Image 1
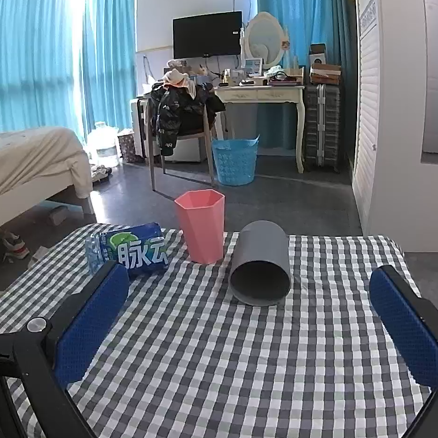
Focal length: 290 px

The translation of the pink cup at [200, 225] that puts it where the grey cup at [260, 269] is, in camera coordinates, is 3.2 inches right, 2.4 inches down and 0.0 inches back.
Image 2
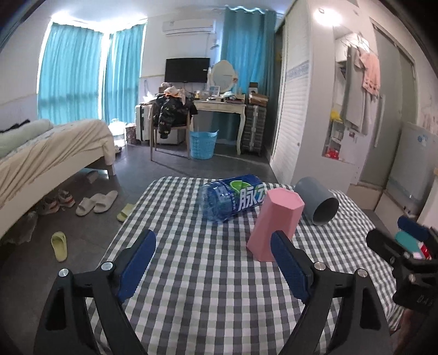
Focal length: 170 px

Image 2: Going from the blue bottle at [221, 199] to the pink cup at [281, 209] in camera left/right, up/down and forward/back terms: 2.7 inches right, 0.3 inches down and 3.0 inches back.
